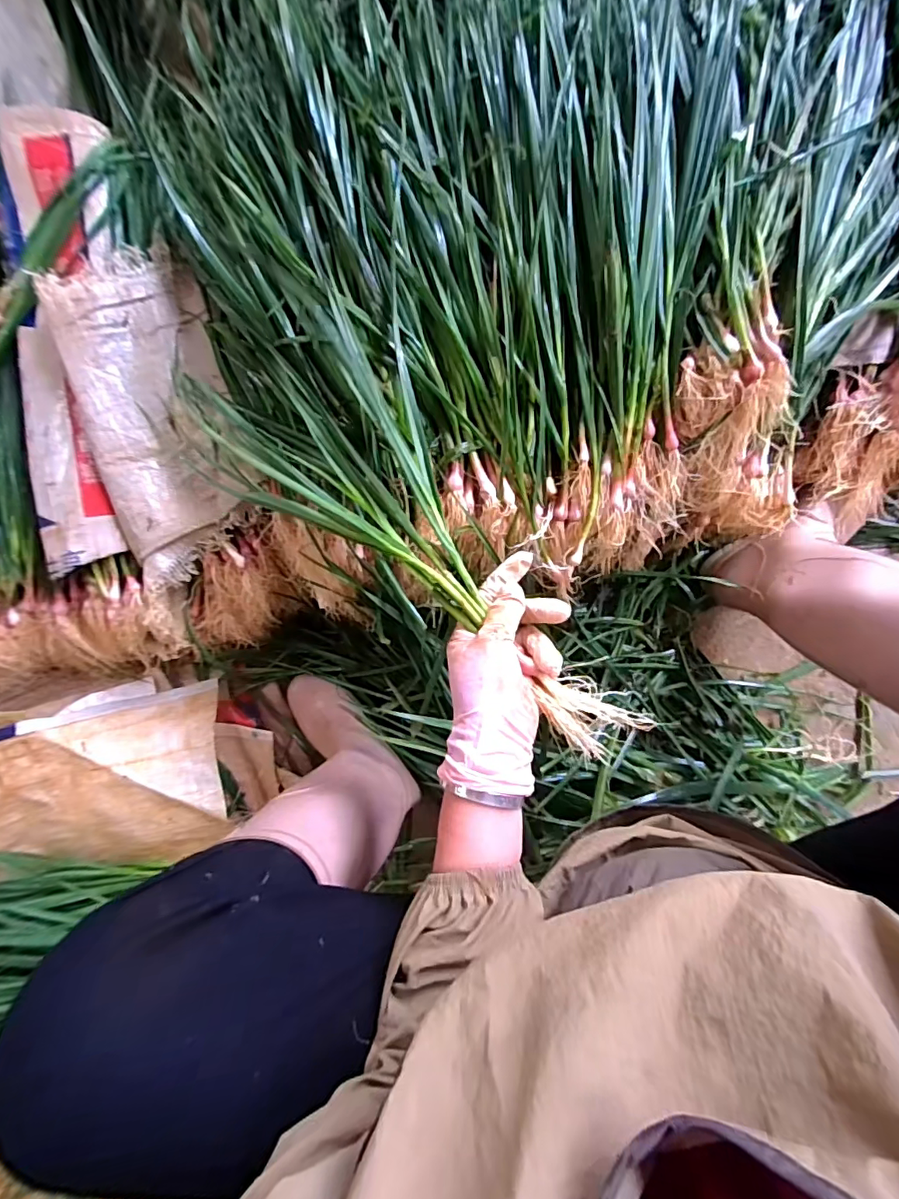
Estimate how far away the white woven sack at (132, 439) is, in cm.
56.6
